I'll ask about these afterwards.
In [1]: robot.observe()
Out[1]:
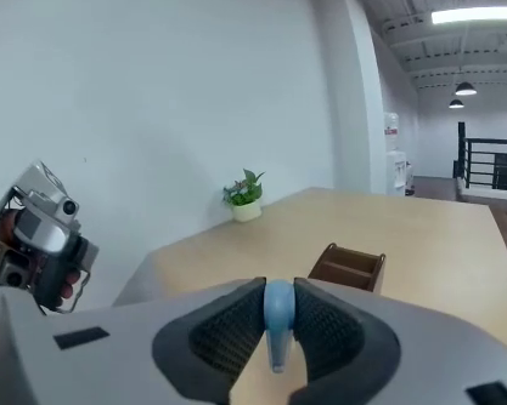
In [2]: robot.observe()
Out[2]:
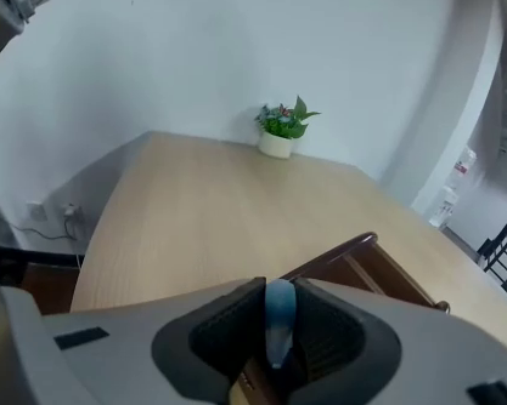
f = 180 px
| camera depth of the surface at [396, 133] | 0.934 m |
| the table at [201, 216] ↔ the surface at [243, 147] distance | 0.430 m |
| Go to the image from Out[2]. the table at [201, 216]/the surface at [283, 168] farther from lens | the surface at [283, 168] |
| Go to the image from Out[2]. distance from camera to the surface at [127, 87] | 0.486 m |
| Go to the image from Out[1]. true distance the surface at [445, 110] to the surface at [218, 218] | 6.779 m |
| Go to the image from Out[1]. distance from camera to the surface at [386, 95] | 2.154 m |
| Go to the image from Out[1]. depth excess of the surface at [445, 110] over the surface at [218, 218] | 2.345 m |
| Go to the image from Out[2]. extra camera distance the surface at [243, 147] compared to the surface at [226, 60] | 0.169 m |
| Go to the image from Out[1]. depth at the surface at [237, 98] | 0.826 m |
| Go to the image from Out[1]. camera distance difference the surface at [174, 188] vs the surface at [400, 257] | 0.354 m |
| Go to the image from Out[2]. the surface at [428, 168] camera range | 0.891 m |
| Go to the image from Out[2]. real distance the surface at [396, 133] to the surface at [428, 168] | 0.334 m |
